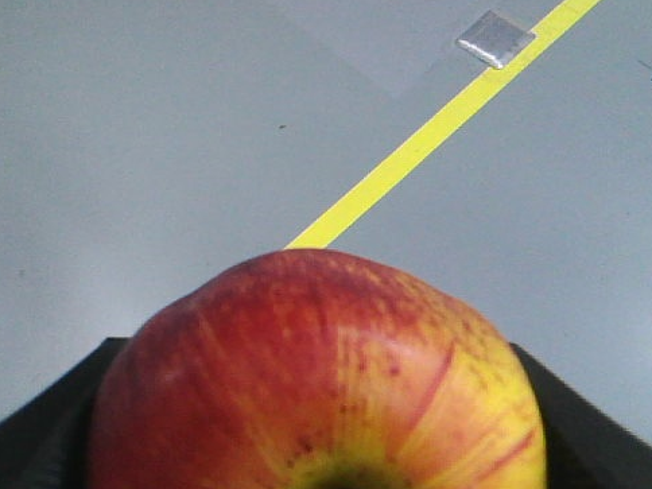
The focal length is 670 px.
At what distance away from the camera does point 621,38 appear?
1383 millimetres

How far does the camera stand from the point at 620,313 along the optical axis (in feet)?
3.775

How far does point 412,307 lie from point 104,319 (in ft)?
4.143

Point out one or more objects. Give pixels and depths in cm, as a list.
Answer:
- apple [317,367]: 8.4 cm

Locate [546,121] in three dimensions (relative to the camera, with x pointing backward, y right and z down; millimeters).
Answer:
(-1323, 436, -243)

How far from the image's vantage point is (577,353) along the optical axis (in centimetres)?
113.2

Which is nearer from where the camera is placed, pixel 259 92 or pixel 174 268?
pixel 174 268

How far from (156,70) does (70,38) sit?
0.842 ft

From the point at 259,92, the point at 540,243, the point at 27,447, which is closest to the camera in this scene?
the point at 27,447

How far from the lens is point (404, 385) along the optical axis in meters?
0.085

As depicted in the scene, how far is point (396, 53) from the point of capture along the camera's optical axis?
144.4 centimetres

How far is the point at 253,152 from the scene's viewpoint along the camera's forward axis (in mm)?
1385

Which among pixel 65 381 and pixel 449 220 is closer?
pixel 65 381

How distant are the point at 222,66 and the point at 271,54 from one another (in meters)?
0.113

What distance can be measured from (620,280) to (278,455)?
120.7 centimetres

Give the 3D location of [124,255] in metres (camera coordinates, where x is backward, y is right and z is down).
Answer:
(-1.324, -0.399, 0.021)

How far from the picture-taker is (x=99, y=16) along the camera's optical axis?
160.5 centimetres

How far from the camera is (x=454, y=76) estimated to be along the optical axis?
4.590ft
